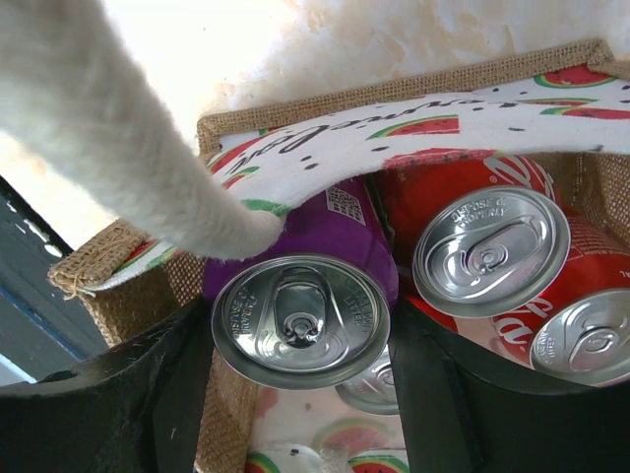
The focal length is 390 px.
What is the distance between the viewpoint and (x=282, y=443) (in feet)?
0.599

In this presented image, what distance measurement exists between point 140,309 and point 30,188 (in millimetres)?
192

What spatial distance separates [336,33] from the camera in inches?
7.83

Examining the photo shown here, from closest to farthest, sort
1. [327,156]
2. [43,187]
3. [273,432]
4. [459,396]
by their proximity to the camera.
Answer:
[459,396]
[327,156]
[273,432]
[43,187]

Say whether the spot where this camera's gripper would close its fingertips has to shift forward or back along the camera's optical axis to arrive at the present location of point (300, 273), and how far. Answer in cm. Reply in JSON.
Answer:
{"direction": "back", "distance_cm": 3.8}

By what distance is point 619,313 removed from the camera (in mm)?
148

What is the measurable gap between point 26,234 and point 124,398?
0.258 metres

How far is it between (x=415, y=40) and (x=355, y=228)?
136 mm

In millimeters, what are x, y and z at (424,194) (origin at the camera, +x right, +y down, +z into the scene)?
(37, -15, 131)

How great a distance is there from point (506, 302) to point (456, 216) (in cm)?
4.4

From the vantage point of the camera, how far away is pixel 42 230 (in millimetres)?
264

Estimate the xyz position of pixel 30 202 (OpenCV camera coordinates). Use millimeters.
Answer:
(-189, -25, 253)

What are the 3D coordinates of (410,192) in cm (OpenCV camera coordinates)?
(3.4, -1.6, 13.5)

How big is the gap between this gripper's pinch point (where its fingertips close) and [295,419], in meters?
0.083

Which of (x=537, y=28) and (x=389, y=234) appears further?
(x=537, y=28)

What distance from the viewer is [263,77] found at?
21.1cm

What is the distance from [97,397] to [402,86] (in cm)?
20.2

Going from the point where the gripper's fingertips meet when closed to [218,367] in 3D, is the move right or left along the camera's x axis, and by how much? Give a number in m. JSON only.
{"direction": "left", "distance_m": 0.038}

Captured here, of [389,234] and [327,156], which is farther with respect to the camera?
[389,234]

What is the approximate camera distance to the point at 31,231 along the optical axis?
10.36 inches

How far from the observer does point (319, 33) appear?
0.653 ft

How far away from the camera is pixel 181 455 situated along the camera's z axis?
99mm

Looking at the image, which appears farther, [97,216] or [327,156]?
[97,216]

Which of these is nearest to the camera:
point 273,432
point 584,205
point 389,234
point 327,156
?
point 327,156

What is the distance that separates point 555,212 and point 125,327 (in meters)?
0.139

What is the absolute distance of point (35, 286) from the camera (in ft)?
0.938

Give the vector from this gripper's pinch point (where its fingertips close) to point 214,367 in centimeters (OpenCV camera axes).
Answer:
(-3.9, 3.3, 1.3)
